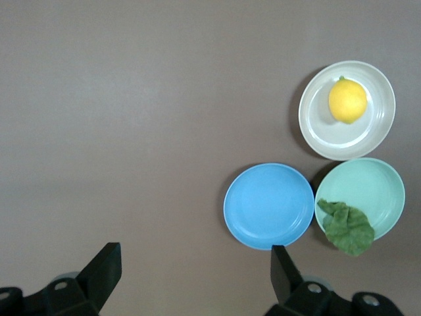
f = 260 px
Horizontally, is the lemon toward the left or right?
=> Right.
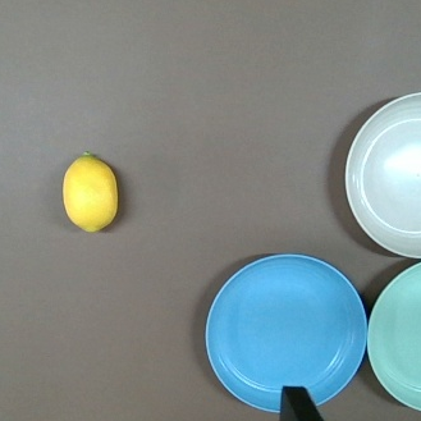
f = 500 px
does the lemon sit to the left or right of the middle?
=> Left.
